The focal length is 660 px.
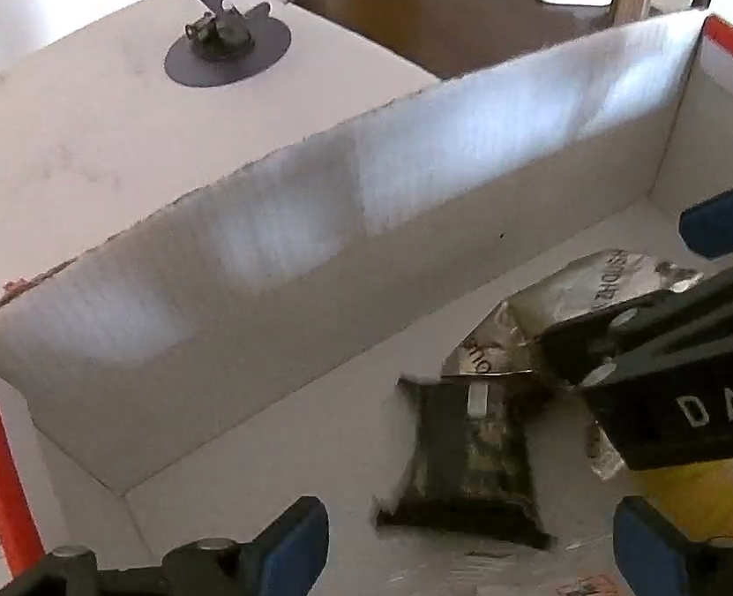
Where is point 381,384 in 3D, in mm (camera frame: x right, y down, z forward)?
(6, 33, 253)

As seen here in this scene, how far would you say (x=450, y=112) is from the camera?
19.5cm

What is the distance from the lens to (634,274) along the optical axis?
8.12 inches

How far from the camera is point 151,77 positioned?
0.393m

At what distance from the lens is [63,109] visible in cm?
38.5

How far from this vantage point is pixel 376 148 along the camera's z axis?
19.0 cm

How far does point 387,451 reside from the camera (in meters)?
0.238

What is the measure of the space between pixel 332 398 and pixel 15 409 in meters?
0.125

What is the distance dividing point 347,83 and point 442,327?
17.6cm

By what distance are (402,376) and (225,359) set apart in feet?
0.232

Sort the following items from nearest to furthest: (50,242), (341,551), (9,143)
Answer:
(341,551)
(50,242)
(9,143)

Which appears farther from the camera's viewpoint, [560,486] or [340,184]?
[560,486]

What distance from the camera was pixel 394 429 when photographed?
24.2cm

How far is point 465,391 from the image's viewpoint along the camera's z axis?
0.714 ft

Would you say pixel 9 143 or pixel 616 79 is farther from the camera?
pixel 9 143

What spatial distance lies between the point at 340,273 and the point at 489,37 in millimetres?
1652

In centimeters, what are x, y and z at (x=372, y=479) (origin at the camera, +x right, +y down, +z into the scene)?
(0.1, 6.5, 23.2)

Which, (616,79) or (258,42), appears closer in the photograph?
(616,79)

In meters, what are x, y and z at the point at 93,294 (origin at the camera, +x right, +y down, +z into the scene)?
(-0.073, -0.002, 0.167)

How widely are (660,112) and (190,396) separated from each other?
214 mm

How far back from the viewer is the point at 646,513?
0.383 ft

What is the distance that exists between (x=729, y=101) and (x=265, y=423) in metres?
0.220

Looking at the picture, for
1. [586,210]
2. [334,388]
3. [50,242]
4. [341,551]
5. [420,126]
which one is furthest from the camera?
[50,242]
